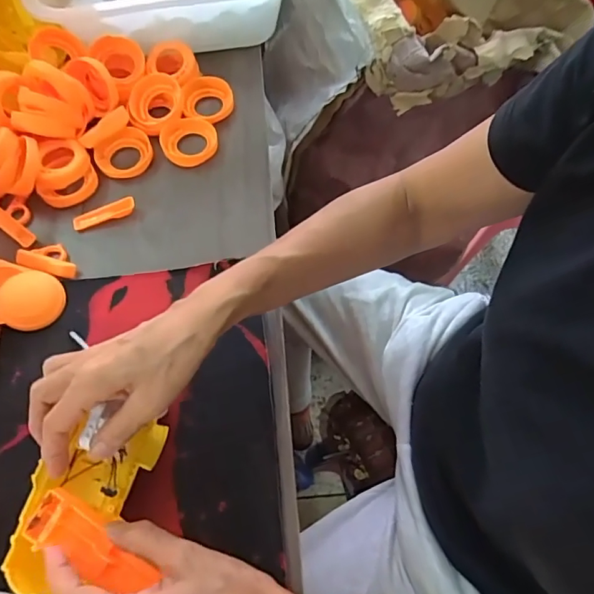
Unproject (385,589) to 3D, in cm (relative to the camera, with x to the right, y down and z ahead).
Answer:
(7.9, 26.0, 41.7)

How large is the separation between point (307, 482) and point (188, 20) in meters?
0.868

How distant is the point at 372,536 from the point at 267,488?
0.160m

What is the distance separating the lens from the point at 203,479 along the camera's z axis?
0.358 m

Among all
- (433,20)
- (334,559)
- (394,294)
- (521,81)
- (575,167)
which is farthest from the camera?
(433,20)

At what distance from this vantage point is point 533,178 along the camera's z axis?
28.6cm

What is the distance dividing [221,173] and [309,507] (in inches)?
30.24

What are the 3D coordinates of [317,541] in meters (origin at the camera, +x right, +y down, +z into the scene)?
(0.020, 0.241, 0.462)

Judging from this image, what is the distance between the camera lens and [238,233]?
47.5 cm

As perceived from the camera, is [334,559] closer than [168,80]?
Yes

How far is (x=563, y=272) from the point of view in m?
0.257

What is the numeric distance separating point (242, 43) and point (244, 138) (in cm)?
14.4

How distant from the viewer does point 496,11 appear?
68.9 centimetres

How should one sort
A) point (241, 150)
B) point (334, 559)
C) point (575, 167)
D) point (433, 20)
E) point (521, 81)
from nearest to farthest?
point (575, 167), point (334, 559), point (241, 150), point (521, 81), point (433, 20)

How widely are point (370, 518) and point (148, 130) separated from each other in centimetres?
46.3

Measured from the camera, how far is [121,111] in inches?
19.29

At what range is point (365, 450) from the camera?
558mm

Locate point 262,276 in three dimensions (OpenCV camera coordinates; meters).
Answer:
(-0.024, -0.015, 0.329)

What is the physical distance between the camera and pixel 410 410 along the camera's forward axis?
1.555ft

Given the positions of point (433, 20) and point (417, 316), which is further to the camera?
point (433, 20)

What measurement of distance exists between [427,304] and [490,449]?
0.254 meters

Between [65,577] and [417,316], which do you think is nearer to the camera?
[65,577]

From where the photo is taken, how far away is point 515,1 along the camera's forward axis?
0.678 metres
